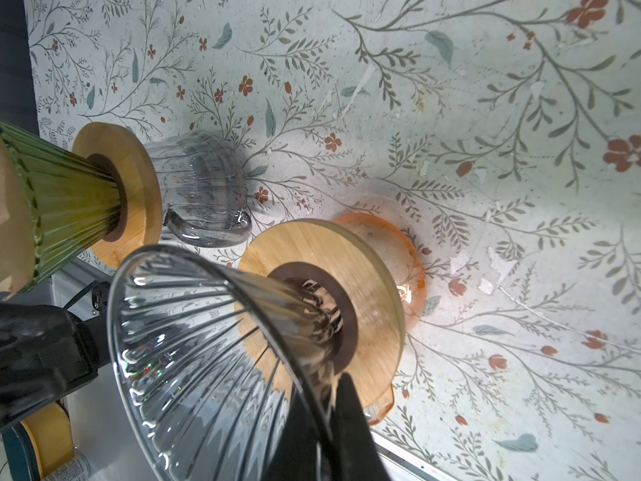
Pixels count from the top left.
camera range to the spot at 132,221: 189mm.
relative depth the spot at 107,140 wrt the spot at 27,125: -298mm.
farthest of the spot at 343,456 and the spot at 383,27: The spot at 383,27.
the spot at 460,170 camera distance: 183mm.
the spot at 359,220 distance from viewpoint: 219mm.
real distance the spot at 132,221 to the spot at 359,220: 163mm.
